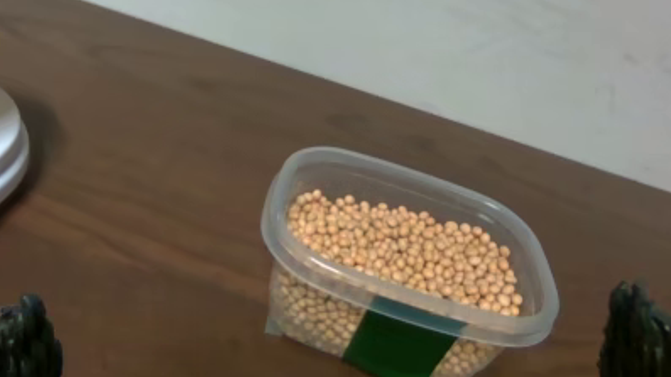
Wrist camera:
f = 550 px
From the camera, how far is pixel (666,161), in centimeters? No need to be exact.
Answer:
64 cm
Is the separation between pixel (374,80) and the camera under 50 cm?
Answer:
no
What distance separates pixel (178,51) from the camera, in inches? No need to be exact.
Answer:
22 in
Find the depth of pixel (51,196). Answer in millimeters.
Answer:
340 mm
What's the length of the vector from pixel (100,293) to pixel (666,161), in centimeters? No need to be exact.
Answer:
62 cm
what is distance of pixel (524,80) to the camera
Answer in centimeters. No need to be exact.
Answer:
60 cm
